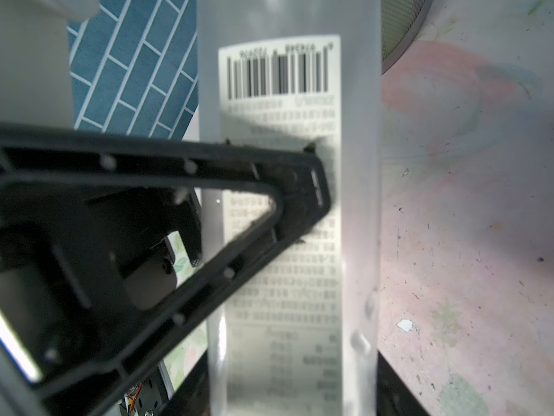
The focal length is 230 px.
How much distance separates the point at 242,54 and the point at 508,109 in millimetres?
247

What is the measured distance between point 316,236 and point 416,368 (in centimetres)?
20.4

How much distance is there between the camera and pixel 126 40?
49.6 centimetres

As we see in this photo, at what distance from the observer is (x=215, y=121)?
0.07 meters

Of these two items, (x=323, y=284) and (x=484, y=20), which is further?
(x=484, y=20)

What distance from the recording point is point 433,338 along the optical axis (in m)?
0.19

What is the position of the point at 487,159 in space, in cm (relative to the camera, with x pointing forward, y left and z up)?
(19.5, -18.2, 3.9)

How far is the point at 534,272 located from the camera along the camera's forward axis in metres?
0.16

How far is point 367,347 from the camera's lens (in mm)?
61

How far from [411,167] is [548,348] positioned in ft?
0.53

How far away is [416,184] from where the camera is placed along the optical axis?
0.739ft

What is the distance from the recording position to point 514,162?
184 millimetres

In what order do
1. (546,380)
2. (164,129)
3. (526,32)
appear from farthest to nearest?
(164,129) > (526,32) > (546,380)

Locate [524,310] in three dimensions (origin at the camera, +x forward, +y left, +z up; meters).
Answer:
(0.158, -0.180, -0.069)

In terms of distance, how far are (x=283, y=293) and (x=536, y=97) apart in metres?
0.27

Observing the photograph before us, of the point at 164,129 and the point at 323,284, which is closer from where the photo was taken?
the point at 323,284

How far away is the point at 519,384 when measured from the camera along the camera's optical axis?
0.491 ft

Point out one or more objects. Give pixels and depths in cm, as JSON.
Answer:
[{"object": "frosted plastic bottle", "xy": [287, 107], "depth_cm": 6.6}]
